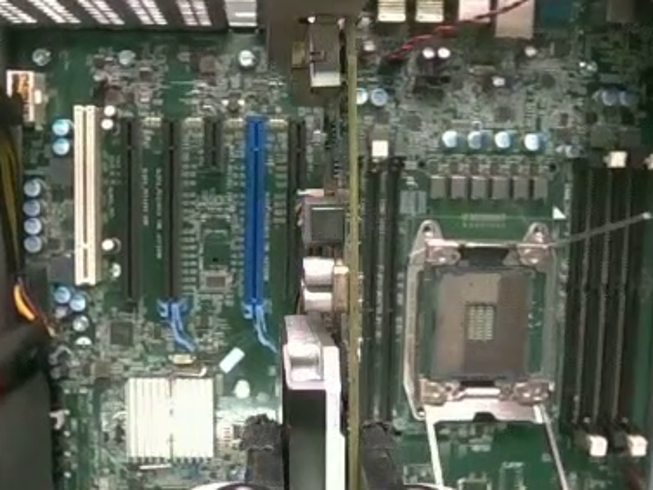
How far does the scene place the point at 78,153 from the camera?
318mm

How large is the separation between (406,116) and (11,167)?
0.194 metres

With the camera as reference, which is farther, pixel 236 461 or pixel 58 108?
pixel 236 461

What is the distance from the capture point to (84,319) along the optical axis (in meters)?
0.336

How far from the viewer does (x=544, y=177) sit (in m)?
0.353

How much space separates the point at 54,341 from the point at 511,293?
9.24 inches

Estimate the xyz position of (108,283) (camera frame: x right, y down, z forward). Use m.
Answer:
(-0.110, 0.019, 0.337)

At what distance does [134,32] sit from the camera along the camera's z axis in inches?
12.92

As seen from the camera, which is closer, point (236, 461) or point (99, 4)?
point (99, 4)

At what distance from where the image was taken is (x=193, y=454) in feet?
1.126

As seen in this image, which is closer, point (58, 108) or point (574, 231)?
point (58, 108)

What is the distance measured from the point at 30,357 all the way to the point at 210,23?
0.175 m

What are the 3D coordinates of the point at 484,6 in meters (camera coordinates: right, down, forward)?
(0.071, -0.109, 0.314)

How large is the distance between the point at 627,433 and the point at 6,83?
0.357m

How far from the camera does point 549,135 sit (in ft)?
1.155

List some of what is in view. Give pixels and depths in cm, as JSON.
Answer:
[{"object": "gpu", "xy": [314, 456], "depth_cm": 13.4}, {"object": "green motherboard", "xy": [160, 333], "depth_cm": 34.2}, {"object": "square silver processor socket", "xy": [478, 319], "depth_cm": 35.6}]

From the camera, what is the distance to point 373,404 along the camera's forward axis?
355mm

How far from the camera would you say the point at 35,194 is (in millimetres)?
325
